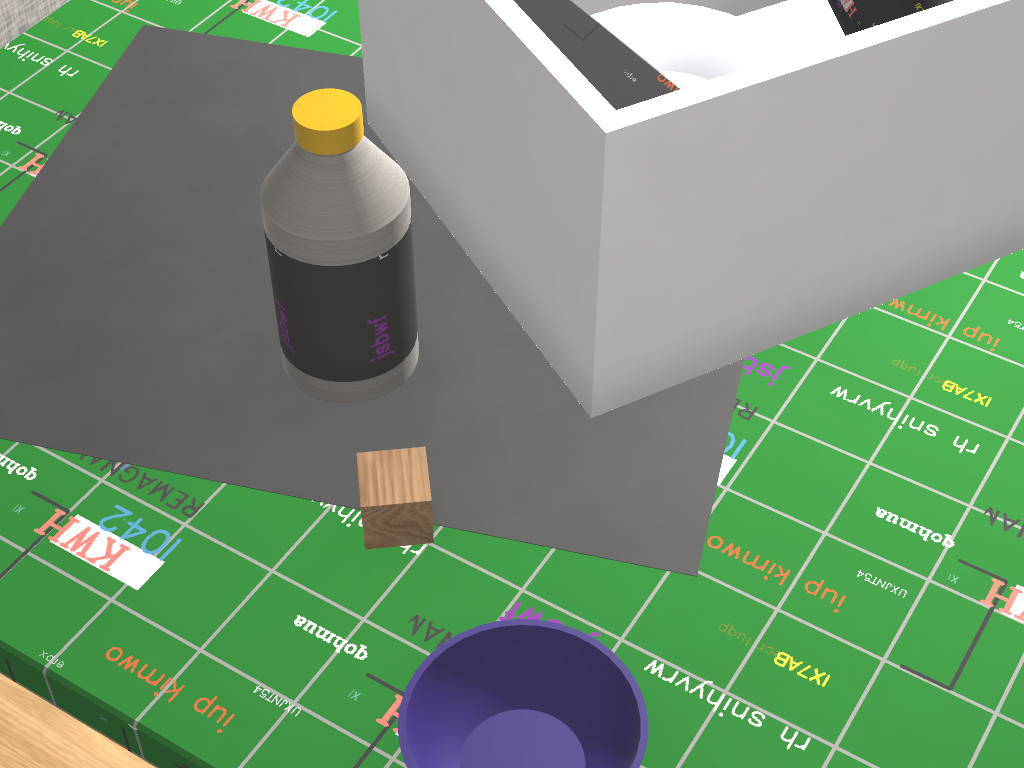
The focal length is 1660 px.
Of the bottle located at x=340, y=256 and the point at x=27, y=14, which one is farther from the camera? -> the point at x=27, y=14
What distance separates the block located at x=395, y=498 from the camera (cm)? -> 72.2cm
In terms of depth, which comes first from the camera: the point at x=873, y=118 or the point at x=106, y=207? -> the point at x=873, y=118
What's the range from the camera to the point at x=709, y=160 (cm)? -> 71.3cm
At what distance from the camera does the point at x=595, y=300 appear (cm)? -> 74.1cm
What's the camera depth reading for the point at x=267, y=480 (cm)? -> 76.7cm
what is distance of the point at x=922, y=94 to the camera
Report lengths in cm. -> 75.3cm
